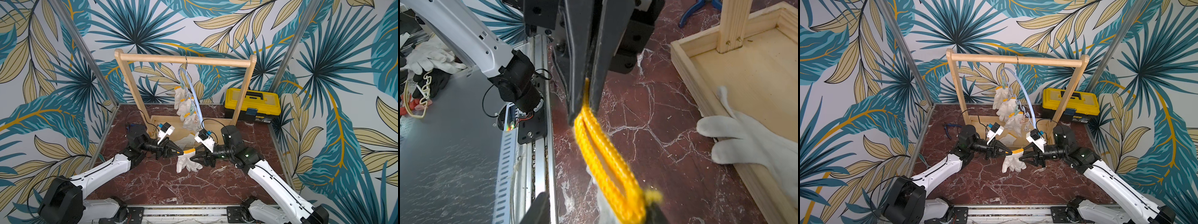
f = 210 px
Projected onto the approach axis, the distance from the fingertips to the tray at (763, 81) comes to 28.3 cm.
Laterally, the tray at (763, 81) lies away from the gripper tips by 31.6 cm right.
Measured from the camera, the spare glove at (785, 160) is 29.1 cm away.
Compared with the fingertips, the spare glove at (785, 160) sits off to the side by 27.4 cm right.
